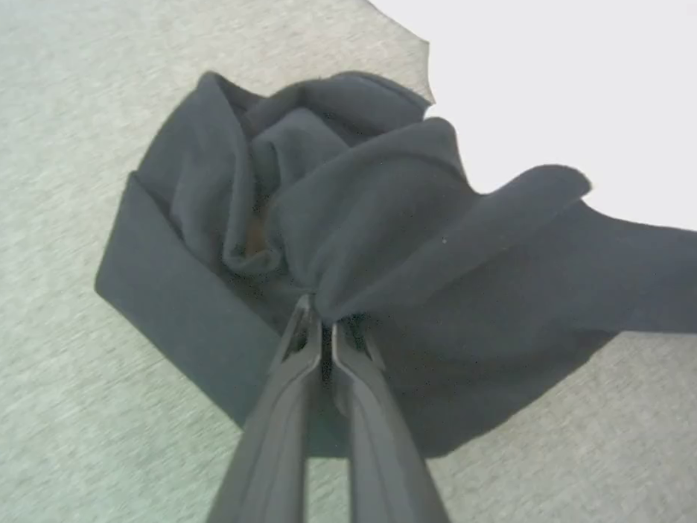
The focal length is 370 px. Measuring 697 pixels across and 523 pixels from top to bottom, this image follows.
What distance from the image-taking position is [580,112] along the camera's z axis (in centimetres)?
15.4

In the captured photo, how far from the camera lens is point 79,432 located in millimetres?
121

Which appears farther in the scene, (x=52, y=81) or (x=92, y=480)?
(x=52, y=81)

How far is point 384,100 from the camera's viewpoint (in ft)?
0.479

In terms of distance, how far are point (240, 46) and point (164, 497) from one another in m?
0.186

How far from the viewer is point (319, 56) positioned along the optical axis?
165mm

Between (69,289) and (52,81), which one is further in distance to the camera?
(52,81)

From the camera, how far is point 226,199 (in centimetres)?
12.9

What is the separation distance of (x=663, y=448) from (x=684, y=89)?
14.8cm

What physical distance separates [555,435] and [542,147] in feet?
0.360

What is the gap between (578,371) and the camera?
13.2cm

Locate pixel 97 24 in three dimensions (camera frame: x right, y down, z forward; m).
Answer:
(-0.131, -0.124, 0.178)

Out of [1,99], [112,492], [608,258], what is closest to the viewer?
[112,492]

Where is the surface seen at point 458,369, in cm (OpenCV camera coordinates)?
(3.7, 3.7, 12.6)

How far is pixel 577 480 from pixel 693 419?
0.051 metres

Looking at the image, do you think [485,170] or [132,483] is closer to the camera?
[132,483]

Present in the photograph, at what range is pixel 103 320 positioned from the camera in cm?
13.0

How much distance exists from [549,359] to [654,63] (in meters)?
0.142

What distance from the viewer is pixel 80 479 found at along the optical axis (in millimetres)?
117

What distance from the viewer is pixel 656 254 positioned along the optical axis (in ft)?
0.457

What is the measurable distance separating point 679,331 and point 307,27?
0.201 meters

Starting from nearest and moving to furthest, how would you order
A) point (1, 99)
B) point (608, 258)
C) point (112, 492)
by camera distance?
point (112, 492) → point (608, 258) → point (1, 99)

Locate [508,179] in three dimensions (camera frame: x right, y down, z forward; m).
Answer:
(0.063, -0.032, 0.145)
